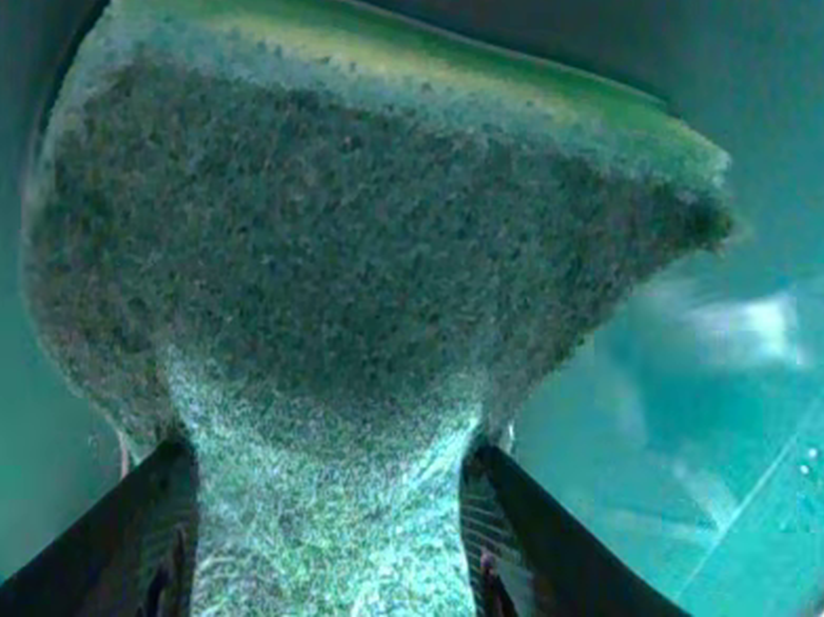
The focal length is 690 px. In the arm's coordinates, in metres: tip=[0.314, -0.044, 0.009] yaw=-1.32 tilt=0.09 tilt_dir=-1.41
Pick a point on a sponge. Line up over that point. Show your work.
Sponge: at (346, 260)
Going straight down, the gripper lands at: (323, 481)
Gap right in the image: about 0.001 m
Gap up in the image: about 0.040 m
Image right, in the arm's axes = (cos(yaw), sin(yaw)) = (cos(-1.32), sin(-1.32)) = (0.248, -0.969)
Image up, in the arm's axes = (-sin(yaw), cos(yaw)) = (0.969, 0.248)
Move = gap right * image right + gap up * image up = 0.001 * (0.248, -0.969) + 0.040 * (0.969, 0.248) = (0.039, 0.009) m
Target = tip + move = (0.314, -0.044) + (0.039, 0.009) = (0.353, -0.035) m
Length of the move = sqrt(0.039^2 + 0.009^2) = 0.040 m
Lined up already (within 0.02 m)? 0.040 >= 0.02, so no
